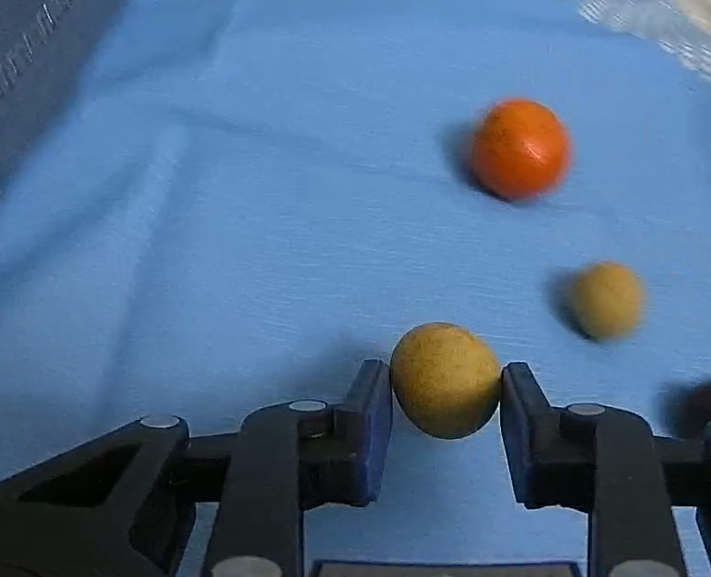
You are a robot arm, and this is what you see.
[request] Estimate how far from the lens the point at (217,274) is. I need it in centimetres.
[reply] Roughly 21.3 centimetres.
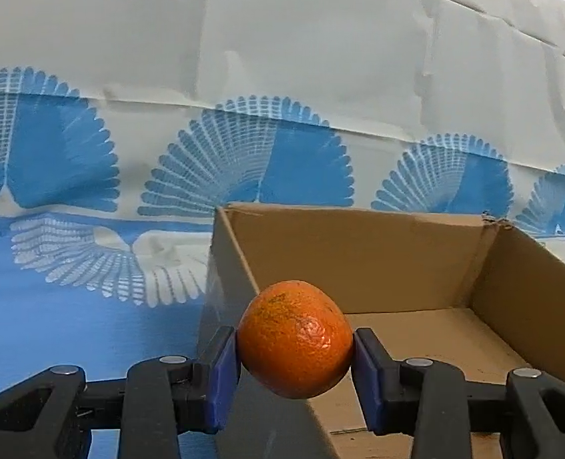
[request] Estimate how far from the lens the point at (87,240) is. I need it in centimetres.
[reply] Roughly 51.7 centimetres.
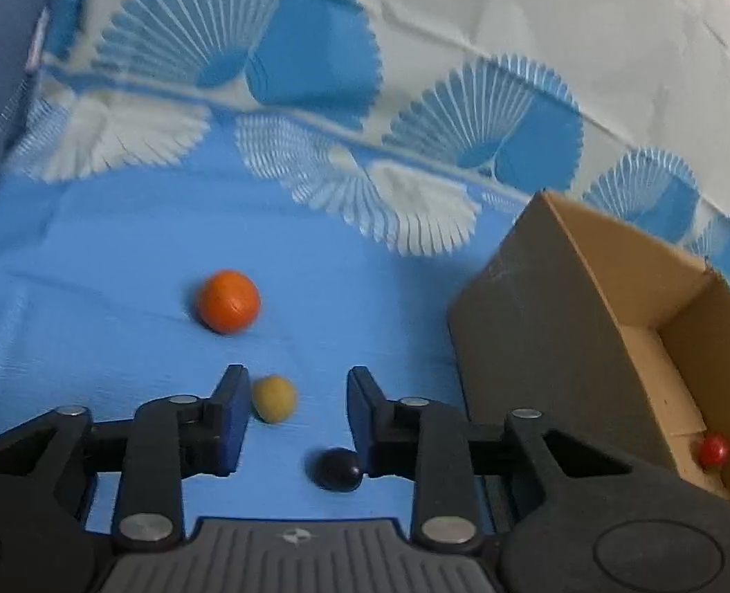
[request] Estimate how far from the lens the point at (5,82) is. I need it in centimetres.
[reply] Roughly 28.1 centimetres.
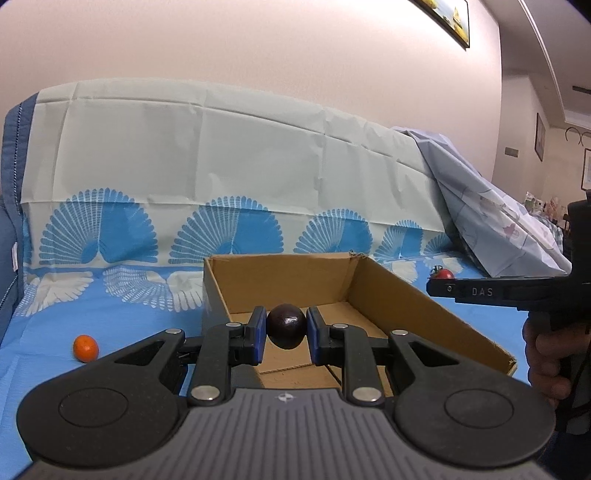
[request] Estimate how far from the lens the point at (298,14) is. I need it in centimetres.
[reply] Roughly 65.9 centimetres.
